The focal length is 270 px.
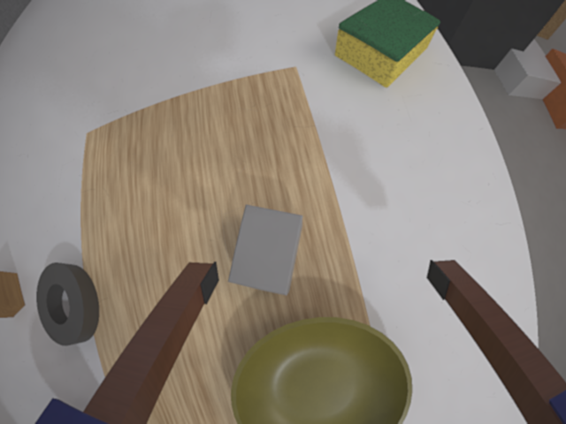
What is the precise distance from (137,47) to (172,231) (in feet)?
0.723

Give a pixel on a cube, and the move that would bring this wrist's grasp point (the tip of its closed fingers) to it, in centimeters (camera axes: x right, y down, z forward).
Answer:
(11, 291), offset (-28.9, 4.9, 4.4)

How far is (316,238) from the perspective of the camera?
170mm

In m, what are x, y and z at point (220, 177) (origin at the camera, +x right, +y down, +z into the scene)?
(-0.044, -0.024, 0.184)

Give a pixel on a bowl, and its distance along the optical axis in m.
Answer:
(322, 376), 0.145 m

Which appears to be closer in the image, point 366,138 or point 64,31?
point 366,138

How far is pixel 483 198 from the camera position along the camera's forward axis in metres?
0.169

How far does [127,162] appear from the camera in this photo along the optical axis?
0.194 metres

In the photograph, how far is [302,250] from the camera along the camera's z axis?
0.169 metres

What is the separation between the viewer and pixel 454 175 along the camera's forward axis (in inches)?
6.88

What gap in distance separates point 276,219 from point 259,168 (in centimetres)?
5.6

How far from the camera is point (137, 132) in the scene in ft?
0.656

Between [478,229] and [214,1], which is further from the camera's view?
[214,1]

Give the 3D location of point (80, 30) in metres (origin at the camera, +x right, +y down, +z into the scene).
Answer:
(-0.317, -0.274, 0.264)

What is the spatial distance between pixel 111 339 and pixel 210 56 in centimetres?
25.4

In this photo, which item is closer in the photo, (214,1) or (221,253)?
(221,253)

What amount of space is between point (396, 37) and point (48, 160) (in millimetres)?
347

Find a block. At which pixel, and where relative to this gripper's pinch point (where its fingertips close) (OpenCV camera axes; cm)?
(266, 249), offset (-2.8, -0.8, 2.2)

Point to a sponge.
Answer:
[385,38]

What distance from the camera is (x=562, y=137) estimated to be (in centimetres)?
99.0

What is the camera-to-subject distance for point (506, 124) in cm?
102.6
